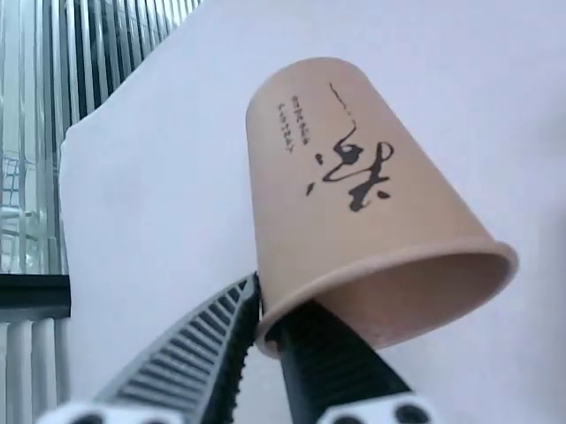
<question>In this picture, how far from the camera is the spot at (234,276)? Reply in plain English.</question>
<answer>The distance between the lens and the spot at (234,276) is 28.1 cm.</answer>
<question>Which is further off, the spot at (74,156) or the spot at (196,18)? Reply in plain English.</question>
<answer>Depth comparison of the spot at (74,156) and the spot at (196,18): the farther is the spot at (74,156).</answer>
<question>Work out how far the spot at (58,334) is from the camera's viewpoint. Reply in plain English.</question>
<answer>The distance between the camera and the spot at (58,334) comes out to 42.0 cm.</answer>
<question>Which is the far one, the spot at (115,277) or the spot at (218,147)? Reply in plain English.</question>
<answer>Looking at the spot at (115,277) and the spot at (218,147), the one further back is the spot at (115,277).</answer>
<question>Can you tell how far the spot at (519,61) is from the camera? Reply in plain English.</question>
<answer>The z-distance from the camera to the spot at (519,61) is 19.0 cm.</answer>
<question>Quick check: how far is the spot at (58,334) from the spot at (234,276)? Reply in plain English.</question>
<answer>The direct distance between the spot at (58,334) and the spot at (234,276) works out to 25.9 cm.</answer>
